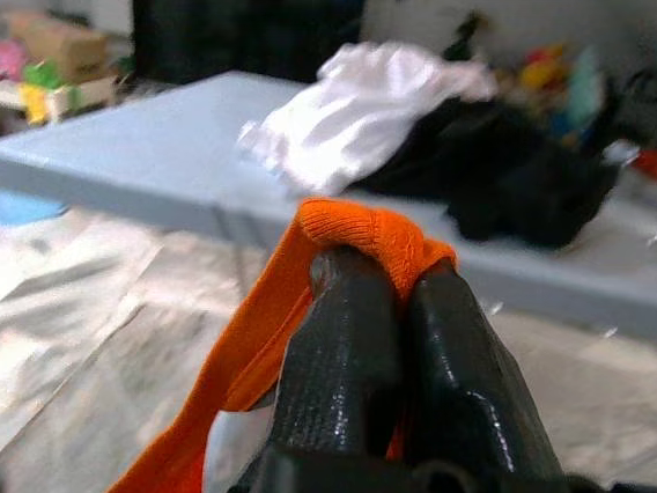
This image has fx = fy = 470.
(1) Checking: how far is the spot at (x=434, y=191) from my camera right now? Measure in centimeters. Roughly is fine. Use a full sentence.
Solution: From the look of it, the spot at (x=434, y=191) is 55 centimetres from the camera.
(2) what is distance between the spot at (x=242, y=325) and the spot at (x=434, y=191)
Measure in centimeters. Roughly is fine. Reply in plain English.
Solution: Straight-line distance, the spot at (x=242, y=325) to the spot at (x=434, y=191): 46 centimetres.
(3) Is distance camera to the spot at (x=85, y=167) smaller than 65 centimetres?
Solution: yes
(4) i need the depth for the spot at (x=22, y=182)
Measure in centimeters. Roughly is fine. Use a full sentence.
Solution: The spot at (x=22, y=182) has a depth from the camera of 48 centimetres.
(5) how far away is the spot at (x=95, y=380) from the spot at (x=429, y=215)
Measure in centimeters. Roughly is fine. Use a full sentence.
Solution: Going straight from the spot at (x=429, y=215) to the spot at (x=95, y=380) covers 102 centimetres.
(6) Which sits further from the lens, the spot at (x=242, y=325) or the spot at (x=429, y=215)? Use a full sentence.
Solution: Of the pair the spot at (x=429, y=215) and the spot at (x=242, y=325), the one farther out is the spot at (x=429, y=215).
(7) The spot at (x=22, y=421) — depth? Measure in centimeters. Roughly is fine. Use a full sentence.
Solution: The spot at (x=22, y=421) is at a depth of 104 centimetres.
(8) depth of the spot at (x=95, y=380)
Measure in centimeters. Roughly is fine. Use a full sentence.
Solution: Relative to the camera, the spot at (x=95, y=380) sits at a depth of 117 centimetres.
